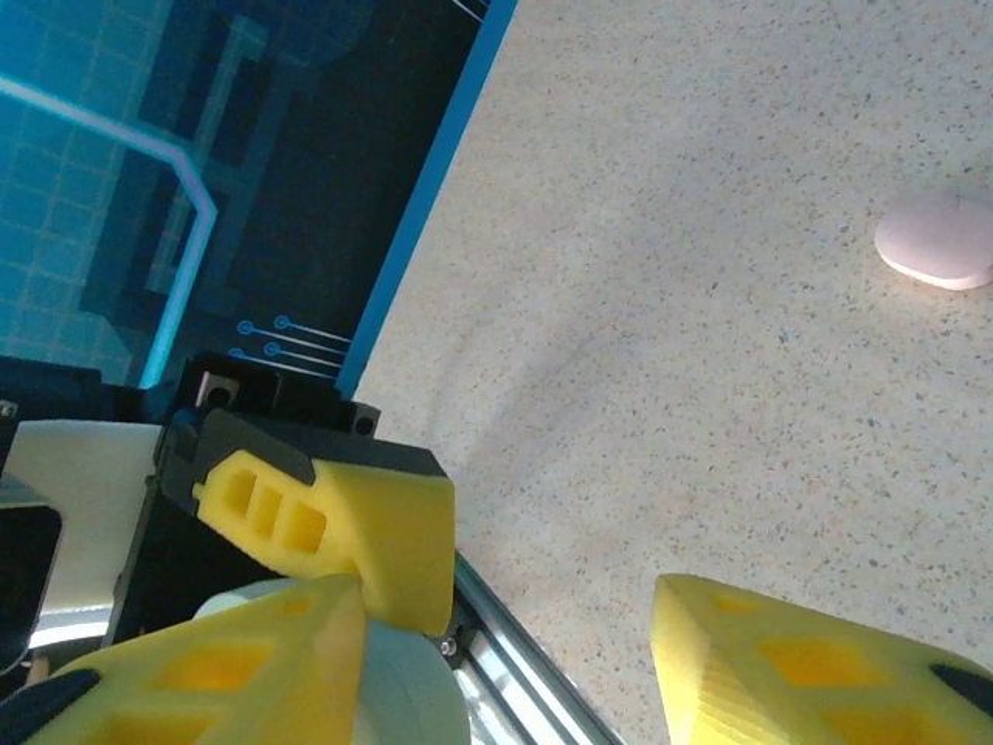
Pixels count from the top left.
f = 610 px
Prompt: Ignoring left-right and up-down, how far ahead of the fingers along the tool axis is the pink oval case at column 939, row 241 (mm)? Roughly is fine. Just the number.
Response: 234

Prompt: If I want the fingers aimed exactly at the pink oval case at column 939, row 241, how do I shift them without going forward (mm)? Roughly is fine. Just the number. Use signs: + is right and down.
Response: +219, -1

